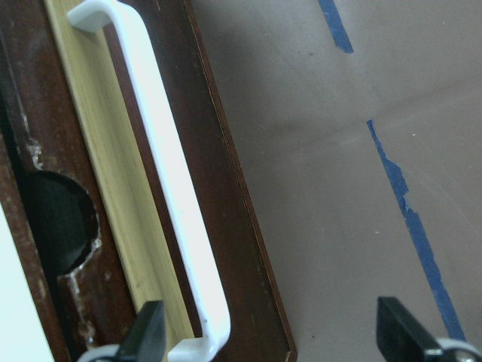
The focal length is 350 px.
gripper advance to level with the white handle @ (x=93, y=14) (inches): 0.3
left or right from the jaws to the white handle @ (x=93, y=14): left
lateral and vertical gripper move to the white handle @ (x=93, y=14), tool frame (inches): 3.1 to the left and 5.2 up
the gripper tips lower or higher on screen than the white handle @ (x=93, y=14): lower
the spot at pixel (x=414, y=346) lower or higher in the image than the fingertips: lower
